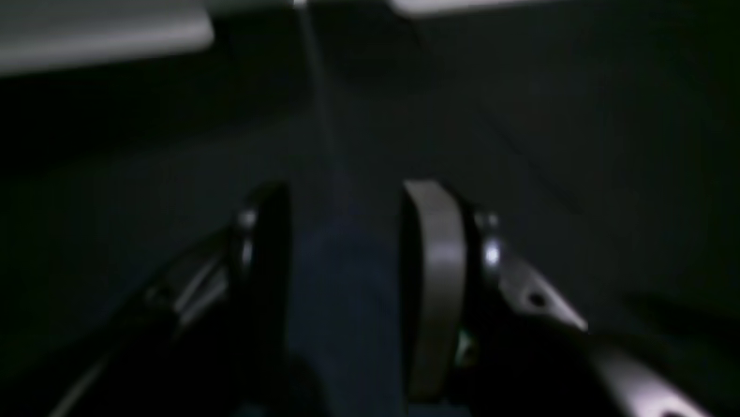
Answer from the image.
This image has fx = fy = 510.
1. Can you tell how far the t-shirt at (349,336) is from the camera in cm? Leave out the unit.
31.6
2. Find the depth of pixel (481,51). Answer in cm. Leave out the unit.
55.9
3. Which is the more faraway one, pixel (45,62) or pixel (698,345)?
pixel (45,62)
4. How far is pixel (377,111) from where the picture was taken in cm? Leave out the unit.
48.0
